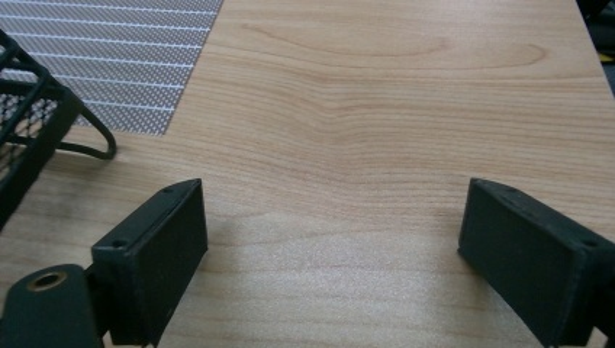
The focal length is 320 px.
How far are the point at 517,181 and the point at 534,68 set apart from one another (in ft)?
0.193

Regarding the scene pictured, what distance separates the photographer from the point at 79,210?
0.365ft

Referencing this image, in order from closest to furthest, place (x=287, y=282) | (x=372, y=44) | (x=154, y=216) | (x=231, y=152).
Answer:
(x=154, y=216), (x=287, y=282), (x=231, y=152), (x=372, y=44)

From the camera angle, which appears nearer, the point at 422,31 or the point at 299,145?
the point at 299,145

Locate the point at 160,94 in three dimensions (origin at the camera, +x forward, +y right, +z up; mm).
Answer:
(135, -63, 34)

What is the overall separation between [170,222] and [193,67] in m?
0.096

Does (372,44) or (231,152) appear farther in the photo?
(372,44)

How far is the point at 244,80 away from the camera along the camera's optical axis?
0.137m

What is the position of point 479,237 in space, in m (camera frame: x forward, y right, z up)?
(0.081, 0.045, -0.016)

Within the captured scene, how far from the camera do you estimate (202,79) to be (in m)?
0.138

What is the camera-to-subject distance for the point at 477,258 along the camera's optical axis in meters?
0.083

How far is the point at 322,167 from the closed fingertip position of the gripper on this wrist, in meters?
0.012

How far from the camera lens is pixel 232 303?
0.095 meters

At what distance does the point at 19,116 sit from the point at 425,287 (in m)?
0.120

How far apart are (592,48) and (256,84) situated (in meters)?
0.149

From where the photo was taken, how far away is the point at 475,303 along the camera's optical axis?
0.304 ft

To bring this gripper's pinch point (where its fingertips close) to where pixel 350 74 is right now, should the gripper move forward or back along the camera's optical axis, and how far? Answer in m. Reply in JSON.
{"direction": "forward", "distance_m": 0.024}

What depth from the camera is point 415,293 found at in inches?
3.72

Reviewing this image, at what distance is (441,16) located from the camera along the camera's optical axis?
152 millimetres

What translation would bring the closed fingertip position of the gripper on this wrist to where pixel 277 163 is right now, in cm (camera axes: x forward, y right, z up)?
(0.5, -2.0, 1.3)

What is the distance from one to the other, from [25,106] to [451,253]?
12.7 centimetres

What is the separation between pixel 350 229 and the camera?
105mm

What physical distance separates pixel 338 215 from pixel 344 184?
12 mm

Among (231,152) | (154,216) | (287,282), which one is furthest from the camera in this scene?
(231,152)

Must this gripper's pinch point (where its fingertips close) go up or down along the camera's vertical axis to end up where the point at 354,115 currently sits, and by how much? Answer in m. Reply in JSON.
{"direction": "up", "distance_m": 0.032}

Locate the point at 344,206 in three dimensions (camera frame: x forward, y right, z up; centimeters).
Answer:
(10.8, 1.3, -1.1)
